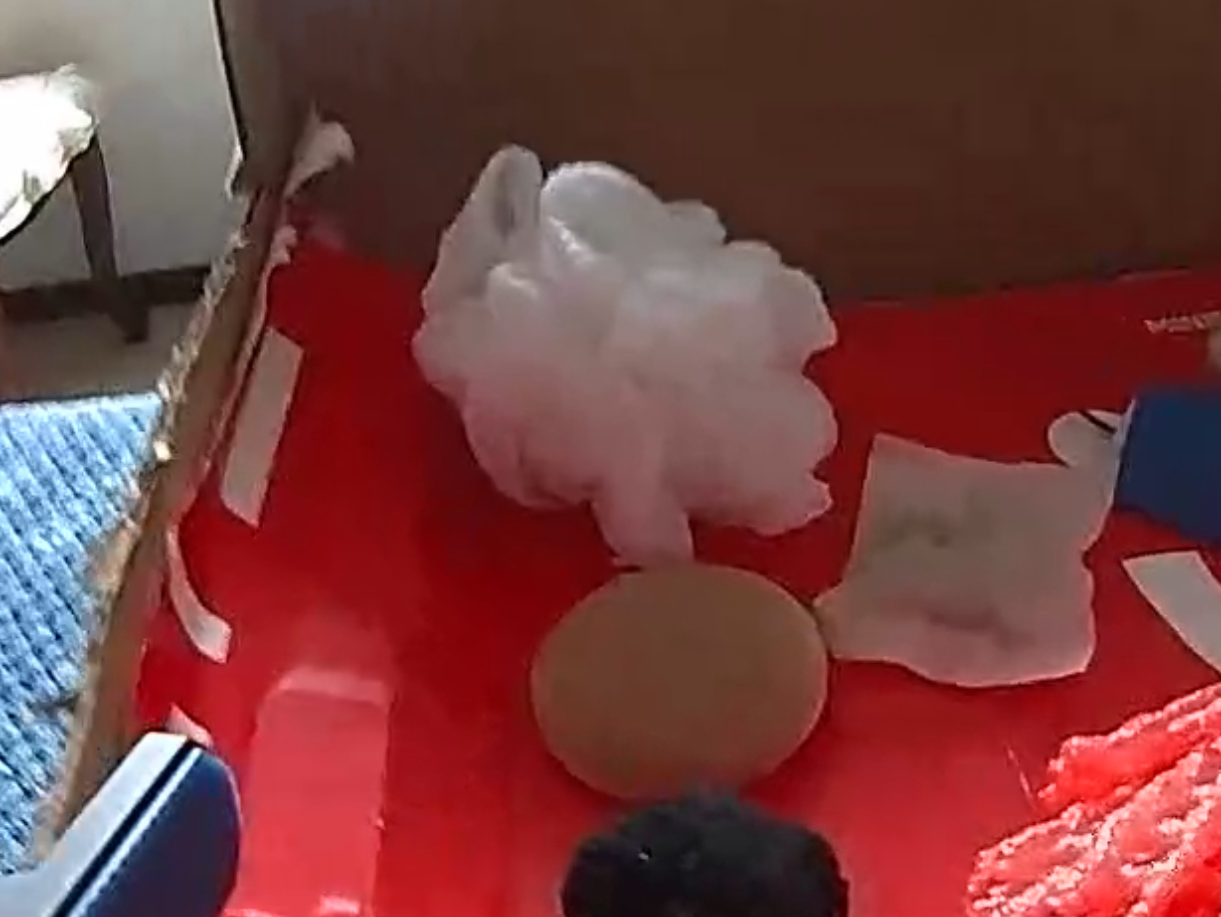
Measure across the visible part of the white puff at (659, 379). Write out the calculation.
Real size ≈ 9.1 cm
Edge pixels: (436, 261), (821, 465)
Size in the image = √((821 - 436)² + (465 - 261)²) = 436 px
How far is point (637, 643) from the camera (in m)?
0.23
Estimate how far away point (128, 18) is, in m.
1.56
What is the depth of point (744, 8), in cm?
29.7
